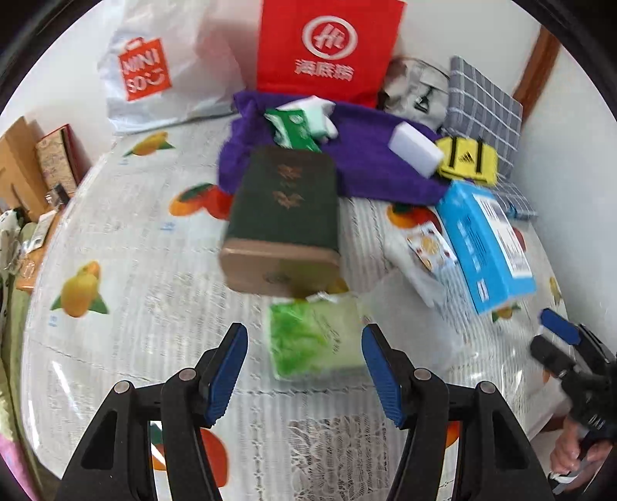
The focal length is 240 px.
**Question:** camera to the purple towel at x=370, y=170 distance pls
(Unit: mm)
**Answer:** Somewhere near 241 mm.

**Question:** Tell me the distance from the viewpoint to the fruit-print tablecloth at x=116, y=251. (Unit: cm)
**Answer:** Roughly 18.8 cm.

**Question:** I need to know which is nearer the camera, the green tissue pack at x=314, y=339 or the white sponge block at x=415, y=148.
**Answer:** Pretty sure it's the green tissue pack.

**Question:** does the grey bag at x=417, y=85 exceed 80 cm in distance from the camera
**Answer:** No

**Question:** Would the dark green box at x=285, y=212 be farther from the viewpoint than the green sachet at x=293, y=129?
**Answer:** No

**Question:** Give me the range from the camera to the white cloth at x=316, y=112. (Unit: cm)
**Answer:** About 28.7 cm from the camera.

